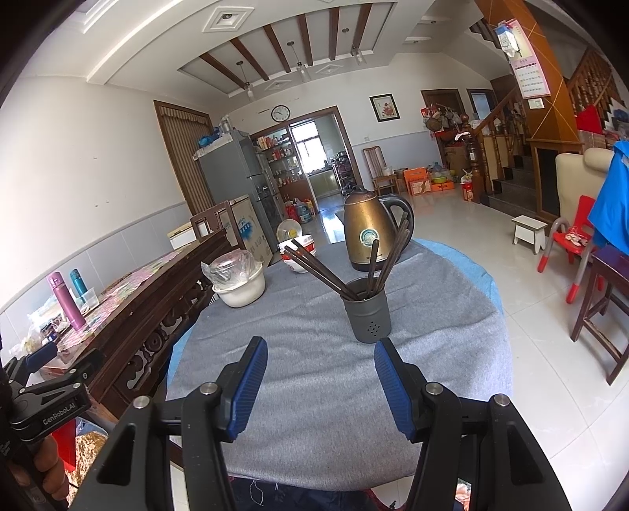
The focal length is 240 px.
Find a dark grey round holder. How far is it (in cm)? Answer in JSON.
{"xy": [370, 318], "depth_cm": 40.5}
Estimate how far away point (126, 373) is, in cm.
44.3
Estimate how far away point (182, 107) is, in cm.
245.5
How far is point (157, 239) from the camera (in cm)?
184.2
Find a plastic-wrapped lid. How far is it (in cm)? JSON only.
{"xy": [230, 270], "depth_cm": 69.3}
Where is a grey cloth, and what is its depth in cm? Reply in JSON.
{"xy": [322, 426], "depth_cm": 30.5}
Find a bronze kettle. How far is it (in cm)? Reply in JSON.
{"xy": [368, 217], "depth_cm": 62.7}
